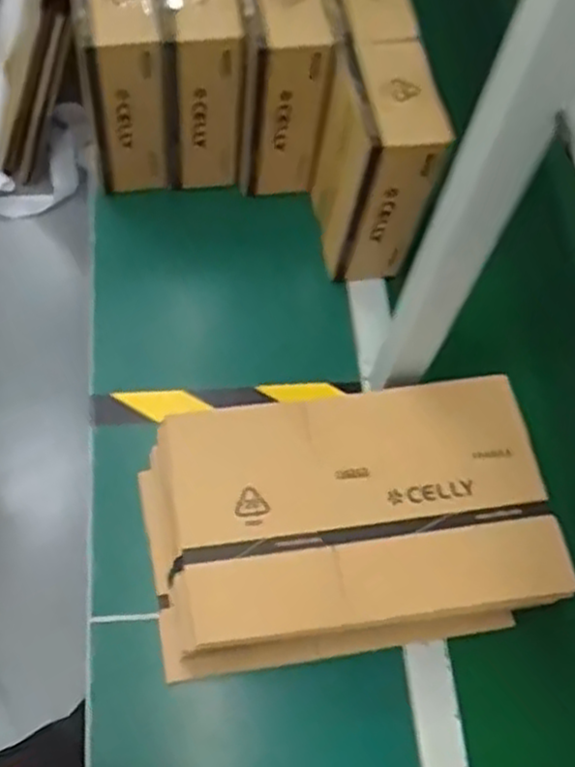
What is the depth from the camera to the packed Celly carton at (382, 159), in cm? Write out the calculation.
Edge pixels: (407, 40), (359, 281)
Real size across the line of sight ~ 26.5 cm
Size in the image = sqrt((407 - 359)**2 + (281 - 40)**2) = 246 px
Focal length ~ 760 px
Distance = focal length * real size / size in the image = 760 * 26.5 / 246 = 81.9 cm
